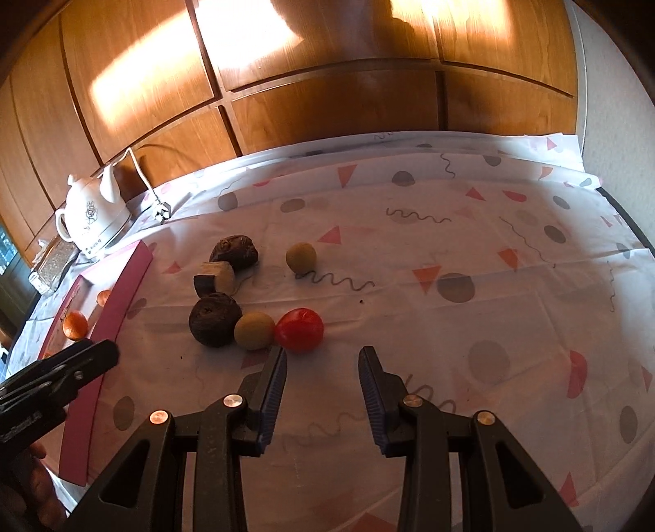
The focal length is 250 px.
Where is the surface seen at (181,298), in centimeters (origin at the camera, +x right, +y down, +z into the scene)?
(-13.7, 1.2, 21.9)

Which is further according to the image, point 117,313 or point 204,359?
point 117,313

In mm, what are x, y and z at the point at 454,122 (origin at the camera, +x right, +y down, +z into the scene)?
(245, -300, 345)

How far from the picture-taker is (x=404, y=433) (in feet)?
0.22

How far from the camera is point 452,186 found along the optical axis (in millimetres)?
262

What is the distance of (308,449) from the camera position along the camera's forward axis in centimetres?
11.6

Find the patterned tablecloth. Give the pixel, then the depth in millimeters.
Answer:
[471, 254], 189 millimeters

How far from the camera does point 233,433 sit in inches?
2.52

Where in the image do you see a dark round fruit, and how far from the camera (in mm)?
(215, 313), 170 mm

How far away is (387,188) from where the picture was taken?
28.1cm

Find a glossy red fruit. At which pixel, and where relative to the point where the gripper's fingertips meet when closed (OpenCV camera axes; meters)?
[299,330], offset (-0.014, -0.010, 0.021)

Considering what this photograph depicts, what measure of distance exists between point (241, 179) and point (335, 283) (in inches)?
11.68

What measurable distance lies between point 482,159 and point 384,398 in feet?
1.08

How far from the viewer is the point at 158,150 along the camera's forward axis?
1.317 feet

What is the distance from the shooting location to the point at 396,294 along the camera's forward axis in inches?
7.00

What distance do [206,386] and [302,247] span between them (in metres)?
0.13

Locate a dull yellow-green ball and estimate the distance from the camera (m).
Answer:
(254, 330), 0.159 m

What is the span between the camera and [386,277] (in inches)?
7.54

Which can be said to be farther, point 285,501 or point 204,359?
point 204,359

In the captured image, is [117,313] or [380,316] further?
[117,313]

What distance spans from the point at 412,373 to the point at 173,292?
0.23 metres
